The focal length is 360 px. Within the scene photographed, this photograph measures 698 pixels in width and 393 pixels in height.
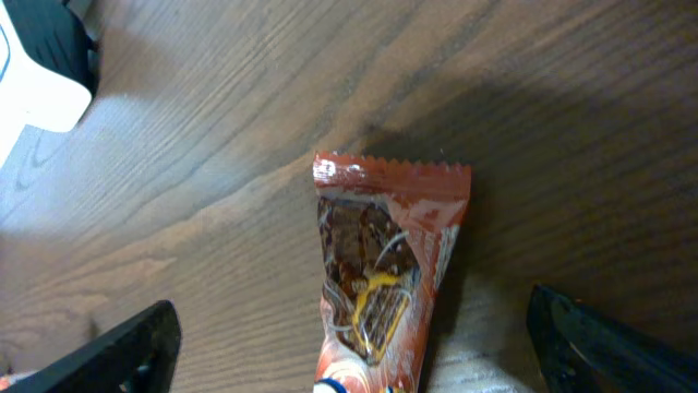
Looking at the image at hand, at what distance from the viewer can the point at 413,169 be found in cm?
10.7

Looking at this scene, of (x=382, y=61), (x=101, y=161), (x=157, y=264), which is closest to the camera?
(x=382, y=61)

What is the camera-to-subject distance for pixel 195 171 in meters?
0.213

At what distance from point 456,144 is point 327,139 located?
2.24 inches

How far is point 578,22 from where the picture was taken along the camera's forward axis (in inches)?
3.88

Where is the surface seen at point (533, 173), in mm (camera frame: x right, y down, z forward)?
(54, -6, 101)

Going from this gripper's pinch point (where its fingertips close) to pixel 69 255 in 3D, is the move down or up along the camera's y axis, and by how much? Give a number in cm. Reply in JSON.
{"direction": "down", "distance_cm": 2.3}

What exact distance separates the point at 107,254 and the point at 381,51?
26.7 centimetres

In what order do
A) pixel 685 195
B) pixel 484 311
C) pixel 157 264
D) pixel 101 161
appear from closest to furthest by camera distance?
pixel 685 195 → pixel 484 311 → pixel 157 264 → pixel 101 161

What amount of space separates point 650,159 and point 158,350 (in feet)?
0.423

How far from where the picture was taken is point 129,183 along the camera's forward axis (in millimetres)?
270

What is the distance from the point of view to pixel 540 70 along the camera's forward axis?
0.103 metres

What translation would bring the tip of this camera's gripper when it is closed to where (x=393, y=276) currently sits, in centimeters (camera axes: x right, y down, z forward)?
(1.4, -1.0, 1.1)

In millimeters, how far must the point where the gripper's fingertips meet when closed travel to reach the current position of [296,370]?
68

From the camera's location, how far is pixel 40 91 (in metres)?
0.323

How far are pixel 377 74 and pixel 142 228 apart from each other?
0.664ft

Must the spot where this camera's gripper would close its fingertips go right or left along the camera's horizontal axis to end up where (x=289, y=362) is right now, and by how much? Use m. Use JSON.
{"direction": "left", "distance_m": 0.024}

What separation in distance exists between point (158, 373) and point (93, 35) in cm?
41.2

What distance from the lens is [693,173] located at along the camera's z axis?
0.266 ft

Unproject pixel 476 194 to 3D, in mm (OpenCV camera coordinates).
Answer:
(41, 0, 111)

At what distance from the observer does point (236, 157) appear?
0.623ft

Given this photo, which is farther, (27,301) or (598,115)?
(27,301)

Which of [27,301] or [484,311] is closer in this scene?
[484,311]

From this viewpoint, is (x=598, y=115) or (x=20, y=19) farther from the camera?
(x=20, y=19)

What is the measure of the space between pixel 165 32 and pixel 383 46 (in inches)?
7.76

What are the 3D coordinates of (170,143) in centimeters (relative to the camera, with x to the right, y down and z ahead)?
(-11.7, -3.4, 23.6)

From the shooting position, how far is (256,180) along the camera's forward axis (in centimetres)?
17.7
